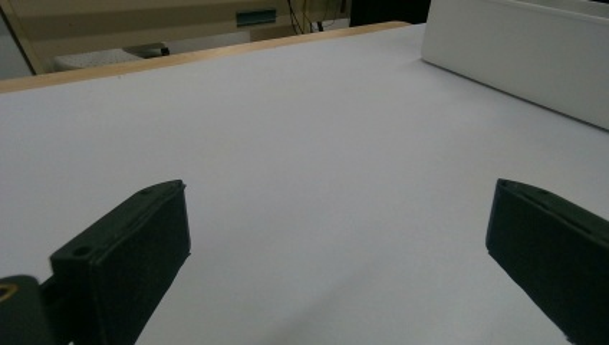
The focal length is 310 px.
Q: How far back from the lens is point (x=471, y=224) (mm)? Number only.
A: 204
Q: Which is nearer to us in this shot, point (x=401, y=216) or point (x=326, y=135)?
A: point (x=401, y=216)
Q: Estimate, in the real 3D scene, the distance from point (x=326, y=135) to point (x=329, y=94). (Unit: mm) Number only.
A: 85
Q: So how far away from us is point (x=329, y=94) in this picture (mm)? Number only.
A: 344
Q: distance point (x=206, y=65) and point (x=401, y=216)
(Unit: mm) Number only.
A: 308
Q: I need to know which is nearer the camera, point (x=300, y=201) or point (x=32, y=42).
A: point (x=300, y=201)
Q: Depth of point (x=206, y=65) from the viewer (mm)? Number only.
A: 389
Q: Could you tell me how far apart point (x=300, y=201) and point (x=32, y=42) really are (mm)? Number only.
A: 1365
